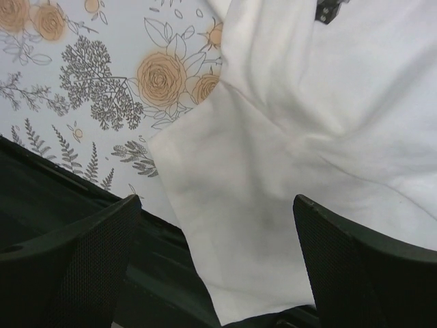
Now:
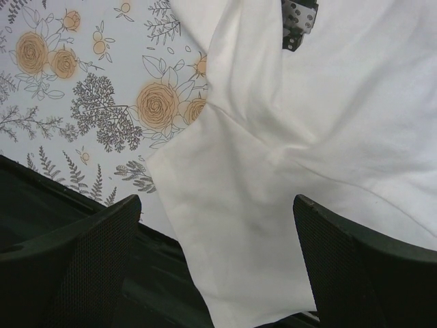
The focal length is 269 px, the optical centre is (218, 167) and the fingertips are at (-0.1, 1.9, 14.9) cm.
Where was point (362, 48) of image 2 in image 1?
[411, 25]
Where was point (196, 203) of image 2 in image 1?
[202, 192]
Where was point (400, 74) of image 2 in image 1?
out of view
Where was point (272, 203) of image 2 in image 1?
[288, 197]
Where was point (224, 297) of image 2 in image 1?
[227, 287]
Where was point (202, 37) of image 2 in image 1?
[218, 1]
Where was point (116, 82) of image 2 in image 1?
[112, 48]
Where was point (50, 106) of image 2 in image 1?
[35, 73]
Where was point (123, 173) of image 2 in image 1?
[122, 154]
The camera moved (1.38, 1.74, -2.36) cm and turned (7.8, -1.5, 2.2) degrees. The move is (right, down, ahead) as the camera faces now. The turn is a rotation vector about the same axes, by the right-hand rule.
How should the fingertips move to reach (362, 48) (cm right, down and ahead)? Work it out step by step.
Match in image 1: (411, 25)
Lens distortion: small
With the camera's turn undone = (411, 25) rotated by (-7.8, 1.5, -2.2) degrees = (405, 60)
Disparity in x = 405 - 362 = 43 px
Pixels from centre = 405 - 218 = 187 px
Depth = (focal length * move right - pixels from centre * move ahead) / disparity = (269 * 1.38 - 187 * (-2.36)) / 43 = (371.22 - (-441.32)) / 43 = 812.54 / 43 = 18.9 cm
Right of the camera = (x - centre x) * depth / focal length = (362 - 218) * 18.9 / 269 = 10.1 cm
Down from the camera = (y - centre y) * depth / focal length = (48 - 167) * 18.9 / 269 = -8.4 cm
Offset = (right, down, depth) - fingertips = (10.1, -8.4, 18.9) - (-0.1, 1.9, 14.9) = (10.2, -10.3, 4.0) cm
Between the fingers? no
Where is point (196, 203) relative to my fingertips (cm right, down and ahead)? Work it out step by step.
Match in image 1: (202, 192)
Lens distortion: small
With the camera's turn undone = (202, 192) rotated by (-7.8, 1.5, -2.2) degrees = (210, 230)
Disparity in y = 230 - 203 = 27 px
Pixels from centre = 230 - 167 = 63 px
Depth = (focal length * move down - pixels from centre * move ahead) / disparity = (269 * 1.74 - 63 * (-2.36)) / 27 = (468.06 - (-148.68)) / 27 = 616.74 / 27 = 22.8 cm
Right of the camera = (x - centre x) * depth / focal length = (196 - 218) * 22.8 / 269 = -1.9 cm
Down from the camera = (y - centre y) * depth / focal length = (203 - 167) * 22.8 / 269 = 3.1 cm
Offset = (right, down, depth) - fingertips = (-1.9, 3.1, 22.8) - (-0.1, 1.9, 14.9) = (-1.8, 1.2, 7.9) cm
Between the fingers? no
